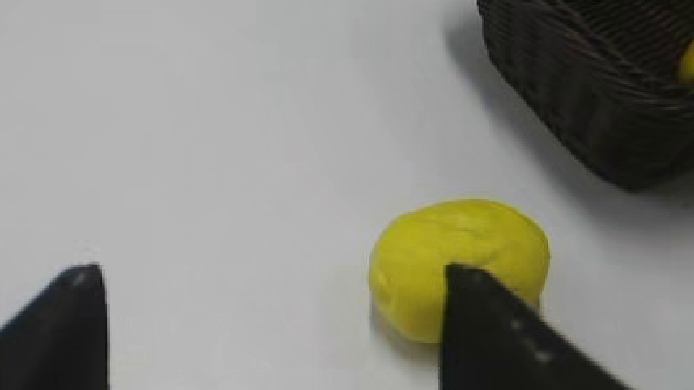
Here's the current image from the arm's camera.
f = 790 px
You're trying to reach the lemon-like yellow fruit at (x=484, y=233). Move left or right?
That's right.

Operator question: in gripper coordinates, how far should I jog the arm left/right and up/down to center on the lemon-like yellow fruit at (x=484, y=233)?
You'd move 9.6 centimeters right and 10.2 centimeters down.

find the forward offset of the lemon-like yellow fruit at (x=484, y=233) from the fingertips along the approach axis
Approx. 21.2 centimeters.

